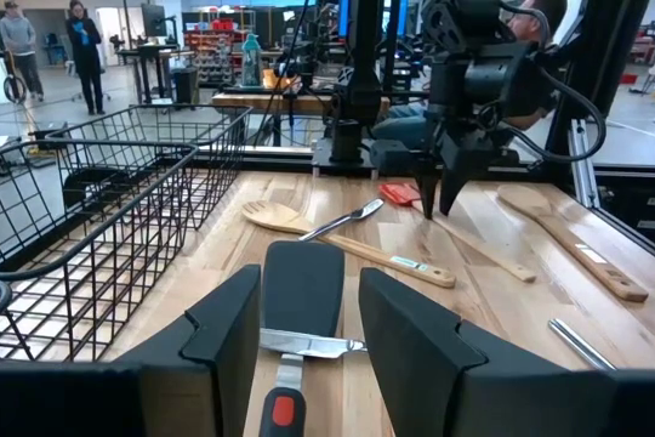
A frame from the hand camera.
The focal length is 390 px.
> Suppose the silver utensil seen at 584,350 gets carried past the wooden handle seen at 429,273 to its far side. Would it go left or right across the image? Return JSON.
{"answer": "left"}
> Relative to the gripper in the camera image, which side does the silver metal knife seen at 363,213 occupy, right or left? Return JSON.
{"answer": "right"}
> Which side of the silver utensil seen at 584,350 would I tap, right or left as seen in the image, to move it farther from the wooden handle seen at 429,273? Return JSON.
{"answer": "left"}
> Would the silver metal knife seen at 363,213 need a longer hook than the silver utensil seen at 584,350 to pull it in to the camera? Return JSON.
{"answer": "yes"}
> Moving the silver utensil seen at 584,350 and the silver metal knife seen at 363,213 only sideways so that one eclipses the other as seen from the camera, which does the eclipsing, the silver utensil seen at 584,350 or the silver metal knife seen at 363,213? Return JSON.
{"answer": "the silver utensil"}
